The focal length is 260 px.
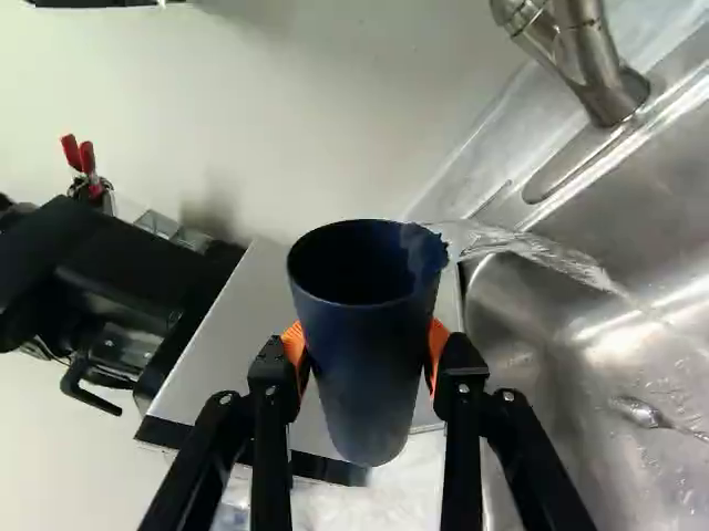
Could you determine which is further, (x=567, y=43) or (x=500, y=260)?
(x=500, y=260)

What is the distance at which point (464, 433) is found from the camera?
0.10 meters

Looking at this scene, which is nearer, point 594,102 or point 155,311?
point 594,102

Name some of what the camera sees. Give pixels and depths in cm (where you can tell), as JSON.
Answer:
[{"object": "dark blue cup", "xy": [371, 382]}, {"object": "spoon", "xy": [640, 412], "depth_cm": 31.2}]

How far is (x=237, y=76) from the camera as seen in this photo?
401mm

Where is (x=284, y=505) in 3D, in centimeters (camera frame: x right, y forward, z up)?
(-2.5, 8.2, -7.2)

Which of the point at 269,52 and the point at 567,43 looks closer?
the point at 567,43

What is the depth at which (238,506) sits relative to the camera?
50.2cm

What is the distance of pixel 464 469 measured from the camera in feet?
0.30

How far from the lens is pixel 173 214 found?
2.050ft

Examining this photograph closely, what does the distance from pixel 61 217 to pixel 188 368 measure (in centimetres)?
32.4

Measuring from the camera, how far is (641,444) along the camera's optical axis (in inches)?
11.85

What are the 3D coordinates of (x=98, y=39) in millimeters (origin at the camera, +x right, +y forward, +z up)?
(-412, 384, 368)

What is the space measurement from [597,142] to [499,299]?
222mm

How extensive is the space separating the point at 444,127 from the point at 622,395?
45.2cm

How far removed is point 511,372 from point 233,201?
609 millimetres

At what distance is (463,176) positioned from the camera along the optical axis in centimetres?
43.8

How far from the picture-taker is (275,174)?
51.4 centimetres
